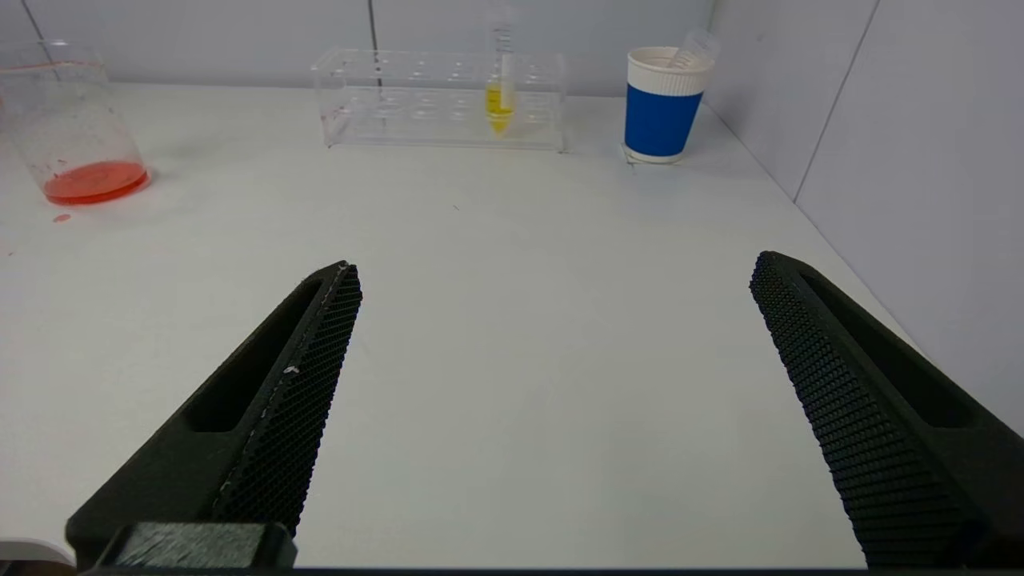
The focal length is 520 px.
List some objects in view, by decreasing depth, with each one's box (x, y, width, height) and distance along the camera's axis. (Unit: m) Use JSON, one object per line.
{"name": "clear plastic tube rack", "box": [312, 48, 254, 103], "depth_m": 0.574}
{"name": "tube with yellow liquid", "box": [486, 2, 29, 136], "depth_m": 0.494}
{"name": "blue and white paper cup", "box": [625, 46, 89, 117], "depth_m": 0.462}
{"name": "clear cup with red liquid", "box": [0, 41, 150, 164], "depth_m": 0.372}

